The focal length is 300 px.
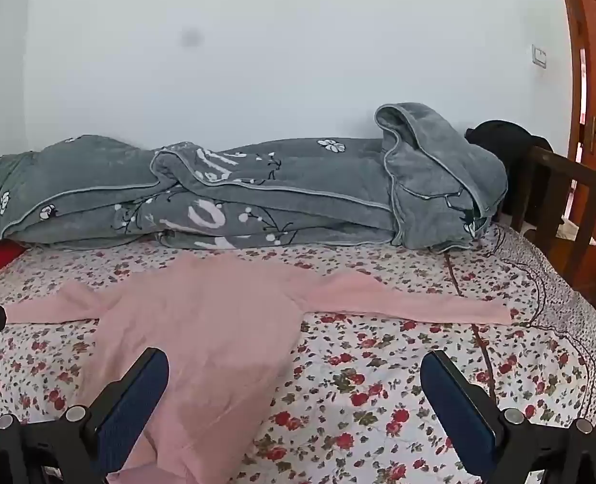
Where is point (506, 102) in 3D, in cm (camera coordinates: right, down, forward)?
(81.2, -56.9, 85.8)

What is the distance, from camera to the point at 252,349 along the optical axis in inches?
15.65

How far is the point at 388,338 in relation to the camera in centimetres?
41.1

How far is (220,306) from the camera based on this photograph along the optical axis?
49.8cm

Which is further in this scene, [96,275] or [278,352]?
[96,275]

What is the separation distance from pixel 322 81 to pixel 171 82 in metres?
0.524

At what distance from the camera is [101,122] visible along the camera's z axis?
90.3 cm

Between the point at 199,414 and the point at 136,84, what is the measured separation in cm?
108.3

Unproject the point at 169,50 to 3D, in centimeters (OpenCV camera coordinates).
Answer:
(-44.9, -69.3, 81.7)

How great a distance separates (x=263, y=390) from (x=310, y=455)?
103mm

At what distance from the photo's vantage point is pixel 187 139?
949 millimetres

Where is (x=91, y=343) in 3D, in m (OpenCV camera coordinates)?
(-0.354, 0.165, 0.395)

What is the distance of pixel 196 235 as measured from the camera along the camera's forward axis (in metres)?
0.721

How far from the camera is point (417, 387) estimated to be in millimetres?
317

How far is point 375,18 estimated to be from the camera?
778mm

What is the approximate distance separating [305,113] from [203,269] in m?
0.618

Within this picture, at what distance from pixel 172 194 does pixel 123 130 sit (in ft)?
1.656

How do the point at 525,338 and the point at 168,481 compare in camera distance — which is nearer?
the point at 168,481

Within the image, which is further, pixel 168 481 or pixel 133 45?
pixel 133 45

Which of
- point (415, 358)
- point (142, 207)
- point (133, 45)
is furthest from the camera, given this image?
point (133, 45)

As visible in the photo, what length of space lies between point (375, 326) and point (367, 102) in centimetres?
77.3

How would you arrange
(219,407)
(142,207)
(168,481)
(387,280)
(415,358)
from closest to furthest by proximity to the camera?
1. (168,481)
2. (219,407)
3. (415,358)
4. (387,280)
5. (142,207)

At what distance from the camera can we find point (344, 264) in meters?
0.642
